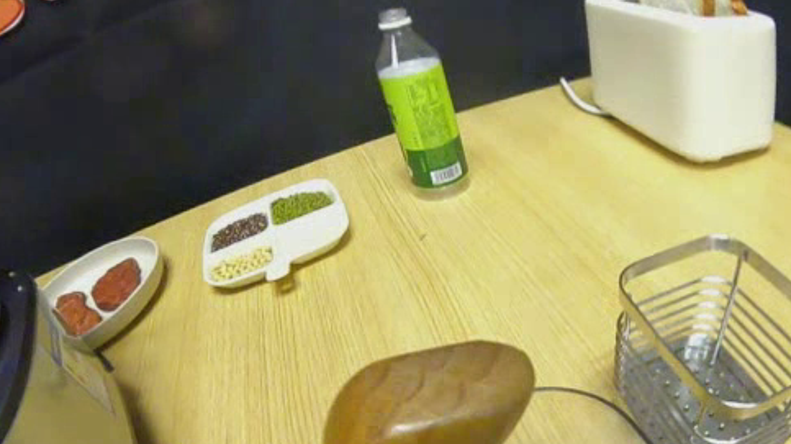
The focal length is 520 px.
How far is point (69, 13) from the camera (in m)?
0.49
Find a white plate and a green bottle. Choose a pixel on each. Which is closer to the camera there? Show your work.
White plate: pixel (300, 238), depth ≈ 50.2 cm
Green bottle: pixel (410, 66), depth ≈ 42.8 cm
Compare the depths: 42.8 < 50.2
Answer: green bottle
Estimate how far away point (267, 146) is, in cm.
69.7
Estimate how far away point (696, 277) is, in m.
0.33
